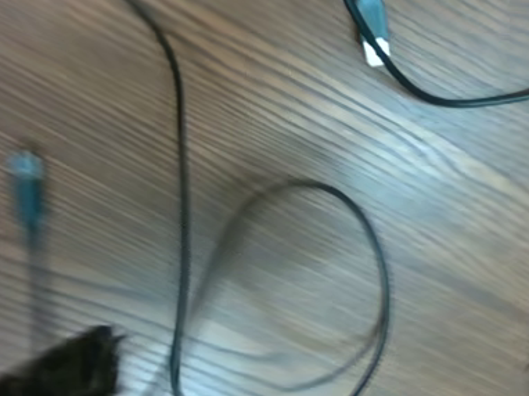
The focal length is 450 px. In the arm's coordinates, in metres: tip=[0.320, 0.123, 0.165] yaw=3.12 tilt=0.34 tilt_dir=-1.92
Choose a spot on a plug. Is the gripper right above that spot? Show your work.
Plug: at (370, 6)
Going straight down, the gripper lands at: (297, 212)
Error right in the picture ~ 0.039 m
Error up in the picture ~ 0.117 m
Picture right, in the arm's axes = (cos(yaw), sin(yaw)) = (cos(3.12), sin(3.12)) = (-1.000, 0.022)
Picture up, in the arm's axes = (-sin(yaw), cos(yaw)) = (-0.022, -1.000)
Move = error right * picture right + error up * picture up = 0.039 * (-1.000, 0.022) + 0.117 * (-0.022, -1.000) = (-0.042, -0.116) m
New position = tip + move = (0.320, 0.123) + (-0.042, -0.116) = (0.278, 0.007) m
Distance to move = sqrt((-0.042)**2 + (-0.116)**2) = 0.123 m
Lined up (within 0.02 m)? 0.123 >= 0.02, so no
